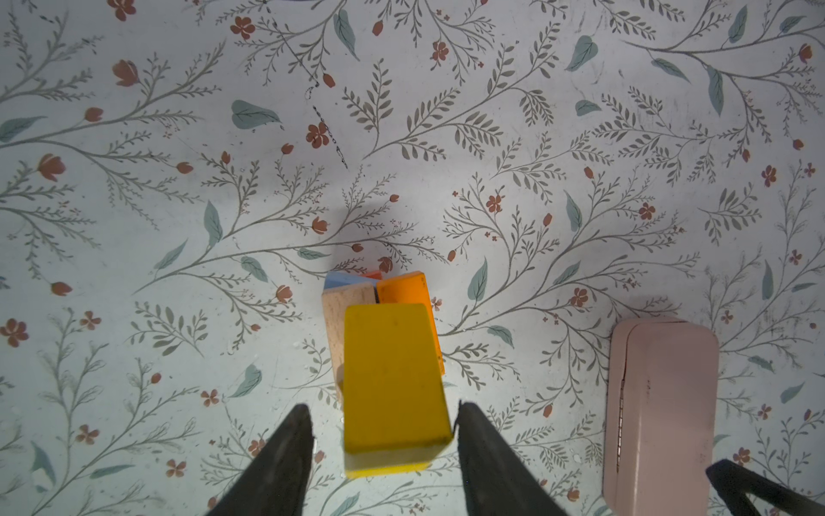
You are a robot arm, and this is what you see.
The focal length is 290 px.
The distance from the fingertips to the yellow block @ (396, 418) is 0.7 in.
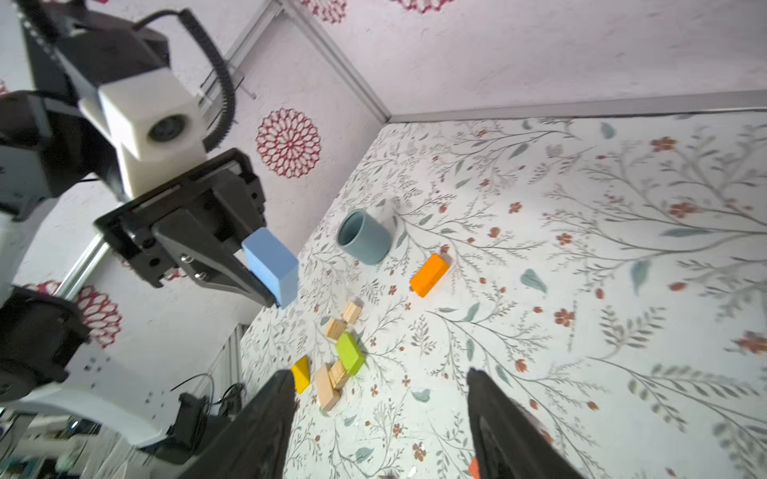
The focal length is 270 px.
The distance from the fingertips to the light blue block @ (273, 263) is 3.3 in.
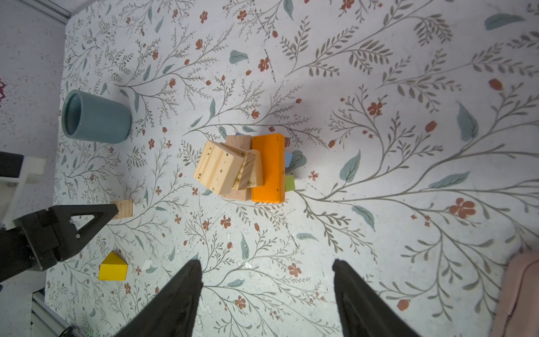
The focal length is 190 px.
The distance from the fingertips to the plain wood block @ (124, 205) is 13.9 in.
